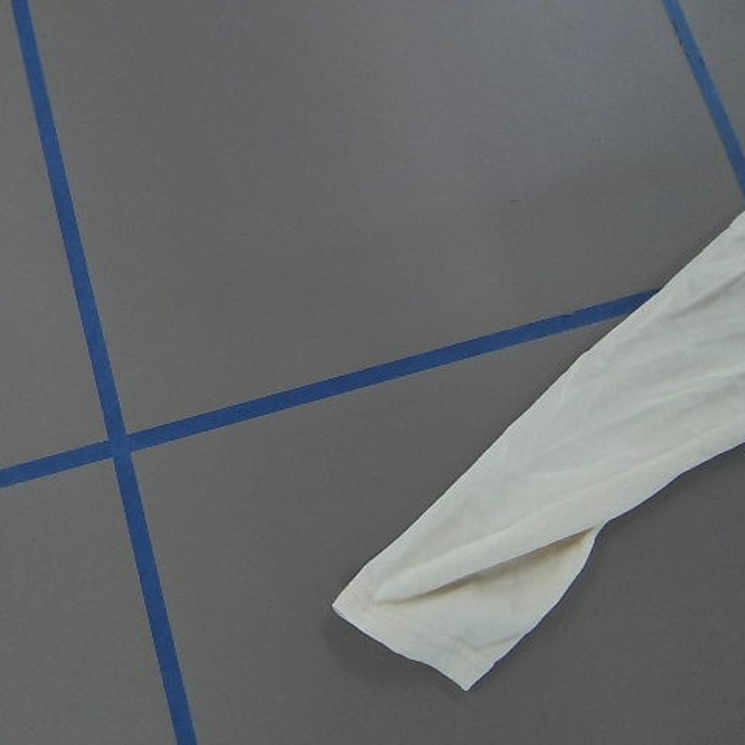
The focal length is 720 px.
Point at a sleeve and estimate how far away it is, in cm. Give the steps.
Position in the image: (724, 356)
Edge pixels: (573, 365), (673, 478)
Apparent size = √((673 − 573)² + (478 − 365)²) = 151 px
Physical size ≈ 8.0 cm
Depth = focal length × physical size / apparent size = 720 × 8.0 / 151 = 38.1 cm
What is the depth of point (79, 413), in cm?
39.9
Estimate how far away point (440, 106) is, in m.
0.442
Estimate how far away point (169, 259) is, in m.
0.418
